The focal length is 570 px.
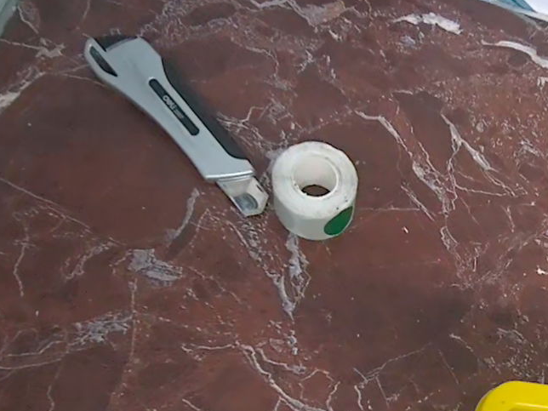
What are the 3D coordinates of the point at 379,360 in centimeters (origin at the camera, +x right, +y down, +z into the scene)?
(6.5, 9.0, 35.0)

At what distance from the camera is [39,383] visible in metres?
0.356

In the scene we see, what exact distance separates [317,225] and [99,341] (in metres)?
0.141

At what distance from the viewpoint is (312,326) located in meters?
0.364

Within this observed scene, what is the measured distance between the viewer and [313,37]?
0.481 m

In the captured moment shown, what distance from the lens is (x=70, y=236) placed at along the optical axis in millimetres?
401

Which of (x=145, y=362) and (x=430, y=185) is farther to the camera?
(x=430, y=185)

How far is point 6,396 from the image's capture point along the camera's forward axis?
35.3cm

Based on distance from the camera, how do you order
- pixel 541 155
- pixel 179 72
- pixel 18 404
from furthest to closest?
pixel 179 72, pixel 541 155, pixel 18 404

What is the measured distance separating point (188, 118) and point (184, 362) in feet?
0.500

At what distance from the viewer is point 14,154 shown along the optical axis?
0.431m

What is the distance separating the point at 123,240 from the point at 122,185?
38mm

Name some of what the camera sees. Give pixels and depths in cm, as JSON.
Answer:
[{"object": "white tape roll", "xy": [314, 190], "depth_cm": 40.4}, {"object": "grey metal wrench", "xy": [175, 119], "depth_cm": 42.4}]

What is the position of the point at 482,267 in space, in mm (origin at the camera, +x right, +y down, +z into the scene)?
(143, 38, 379)

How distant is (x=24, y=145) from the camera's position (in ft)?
1.427

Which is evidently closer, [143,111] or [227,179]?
[227,179]

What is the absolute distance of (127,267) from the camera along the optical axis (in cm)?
38.9

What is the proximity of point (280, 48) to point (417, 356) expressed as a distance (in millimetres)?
247
